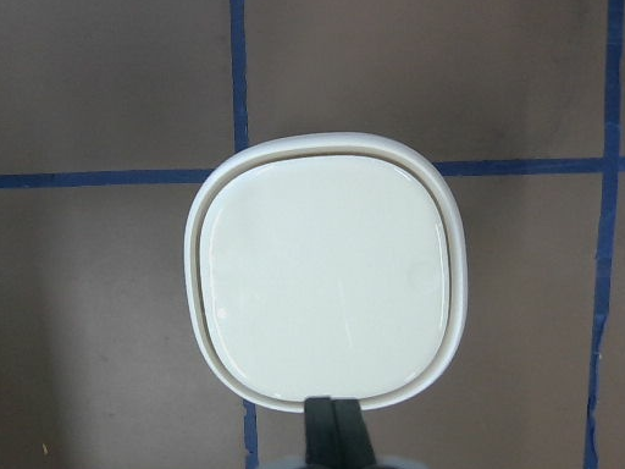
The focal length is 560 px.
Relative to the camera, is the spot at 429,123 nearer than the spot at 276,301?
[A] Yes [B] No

B

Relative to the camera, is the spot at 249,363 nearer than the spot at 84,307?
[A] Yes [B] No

A

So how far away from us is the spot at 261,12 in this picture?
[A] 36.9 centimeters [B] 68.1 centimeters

A

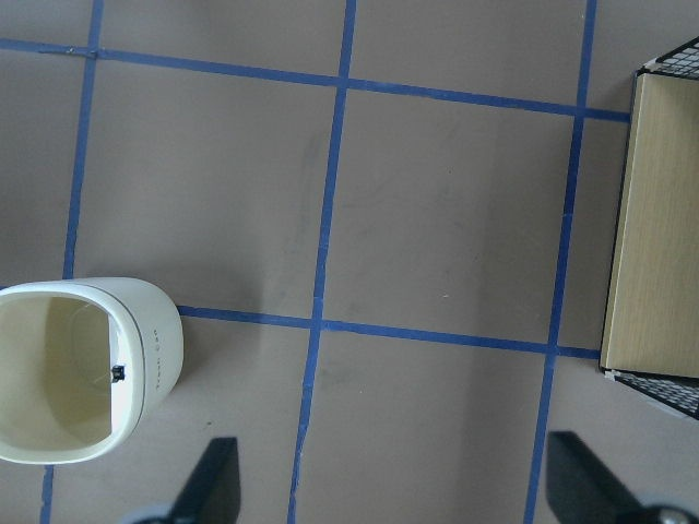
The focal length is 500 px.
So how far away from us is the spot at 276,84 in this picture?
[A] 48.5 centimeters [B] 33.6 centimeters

A

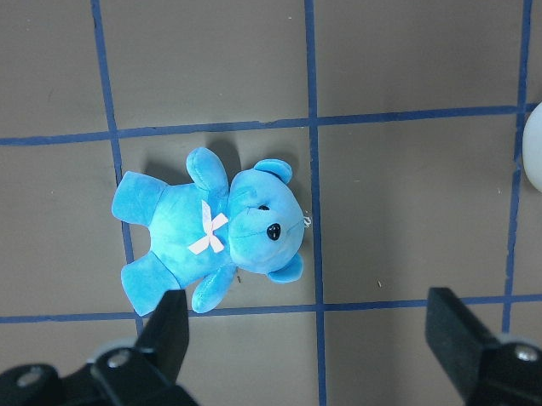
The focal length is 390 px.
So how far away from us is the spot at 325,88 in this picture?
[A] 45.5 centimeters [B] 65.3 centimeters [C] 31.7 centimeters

A

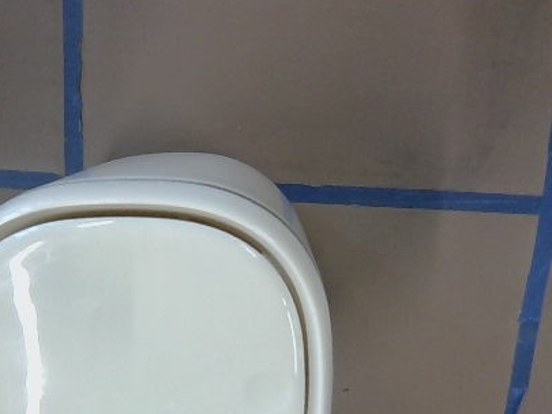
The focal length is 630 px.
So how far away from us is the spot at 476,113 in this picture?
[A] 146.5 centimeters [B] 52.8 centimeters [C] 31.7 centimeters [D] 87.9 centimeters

C

